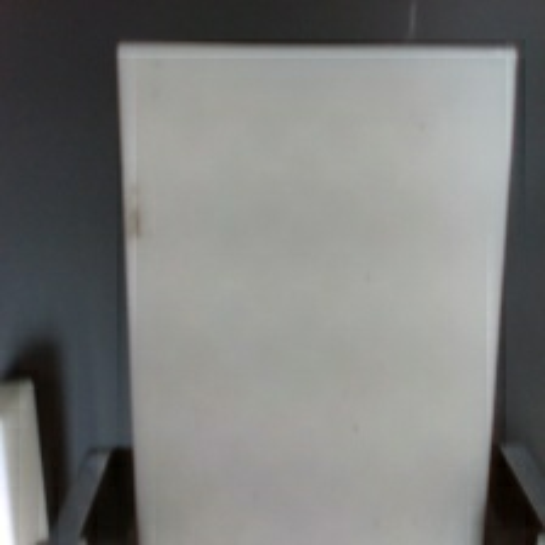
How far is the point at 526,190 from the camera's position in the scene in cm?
23.0

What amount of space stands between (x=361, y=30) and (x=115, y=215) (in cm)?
14.8

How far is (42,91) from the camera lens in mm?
204

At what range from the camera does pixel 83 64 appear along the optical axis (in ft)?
0.670

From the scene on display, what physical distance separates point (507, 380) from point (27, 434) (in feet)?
0.949

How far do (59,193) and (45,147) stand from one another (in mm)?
15

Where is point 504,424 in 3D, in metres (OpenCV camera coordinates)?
(0.146, 0.056, 0.247)

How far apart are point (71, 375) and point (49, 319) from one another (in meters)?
0.022

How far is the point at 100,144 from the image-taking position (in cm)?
21.0

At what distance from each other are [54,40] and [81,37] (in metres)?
0.014

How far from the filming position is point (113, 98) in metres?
0.208

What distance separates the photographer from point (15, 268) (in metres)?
0.214

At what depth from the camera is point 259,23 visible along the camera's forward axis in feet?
0.684

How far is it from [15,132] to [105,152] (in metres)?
0.047

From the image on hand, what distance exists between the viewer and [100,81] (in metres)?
0.206

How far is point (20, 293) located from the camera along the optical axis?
0.707 ft

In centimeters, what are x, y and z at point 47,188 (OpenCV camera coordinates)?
(-12.5, -2.4, 21.0)

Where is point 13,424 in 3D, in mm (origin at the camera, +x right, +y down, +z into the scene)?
(-146, 49, 214)
